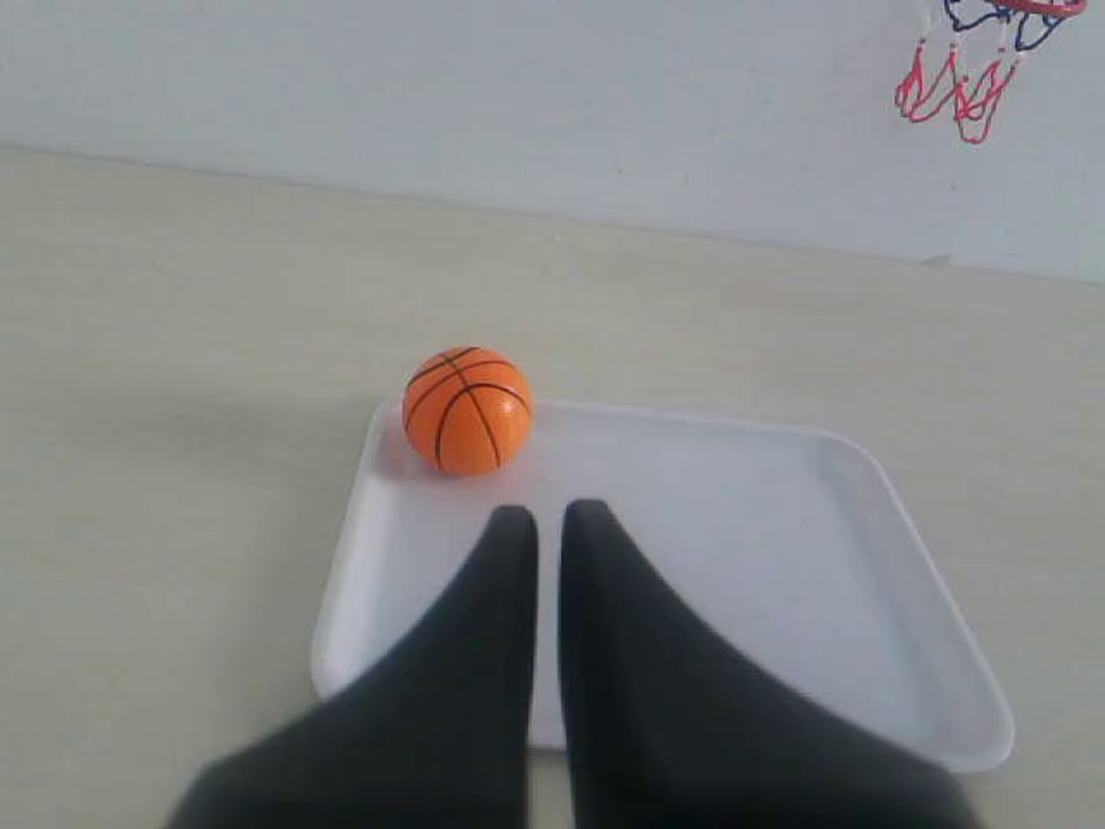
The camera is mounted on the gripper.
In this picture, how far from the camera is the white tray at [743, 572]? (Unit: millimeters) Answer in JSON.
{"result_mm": 377}

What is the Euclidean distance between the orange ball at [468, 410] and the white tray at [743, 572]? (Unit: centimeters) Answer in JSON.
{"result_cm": 14.1}

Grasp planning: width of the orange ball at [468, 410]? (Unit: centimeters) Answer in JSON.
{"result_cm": 5.8}

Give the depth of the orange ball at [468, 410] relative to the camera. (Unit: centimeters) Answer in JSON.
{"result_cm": 36.9}

